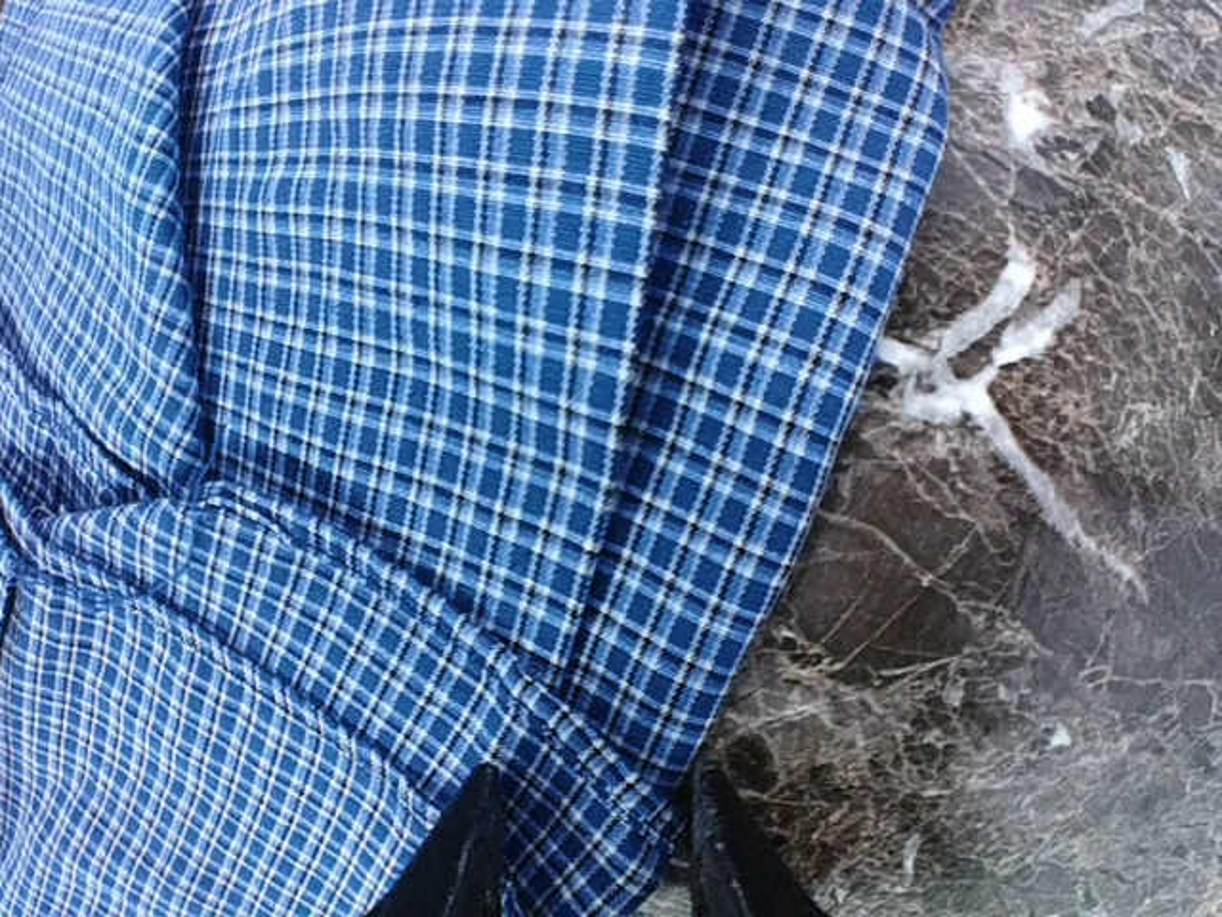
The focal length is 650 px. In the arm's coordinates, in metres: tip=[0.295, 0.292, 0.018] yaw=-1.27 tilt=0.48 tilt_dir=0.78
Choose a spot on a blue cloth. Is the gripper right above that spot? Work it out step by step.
Blue cloth: pixel (442, 344)
Spot straight below the gripper: (596, 791)
Gap right in the image ≈ -0.021 m
Gap up in the image ≈ 0.068 m
Image right, in the arm's axes = (cos(yaw), sin(yaw)) = (cos(-1.27), sin(-1.27)) = (0.296, -0.955)
Image up, in the arm's axes = (-sin(yaw), cos(yaw)) = (0.955, 0.296)
Move = gap right × image right + gap up × image up = -0.021 × (0.296, -0.955) + 0.068 × (0.955, 0.296) = (0.059, 0.040) m
Goal = tip + move = (0.295, 0.292) + (0.059, 0.040) = (0.354, 0.332) m
Length of the move = √(0.059² + 0.040²) = 0.071 m
Lined up (within 0.02 m)? 0.071 ≥ 0.02, so no
